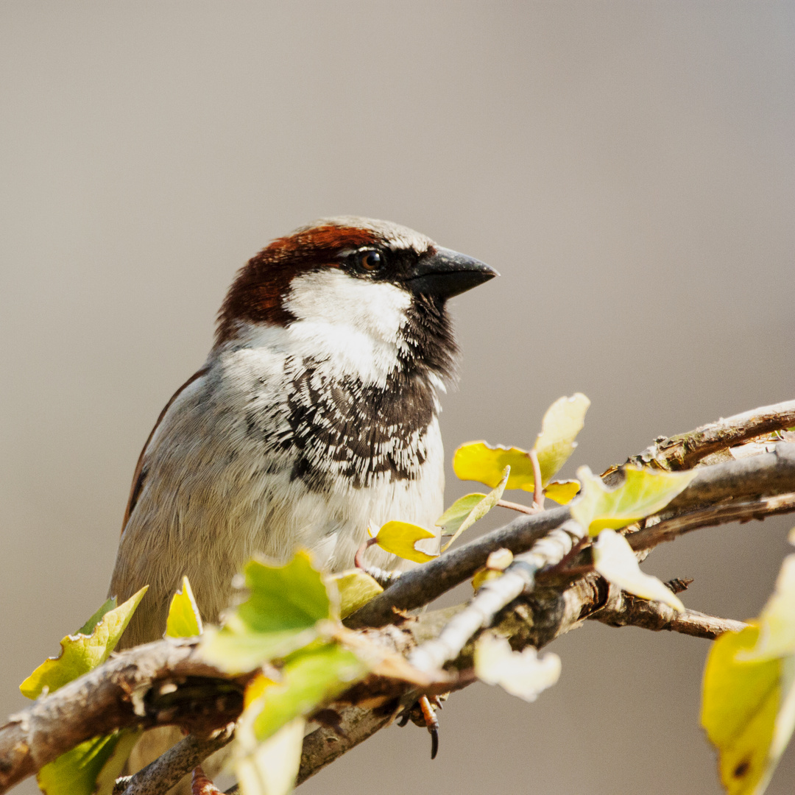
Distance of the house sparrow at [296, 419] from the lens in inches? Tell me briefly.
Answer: 5.6 inches.
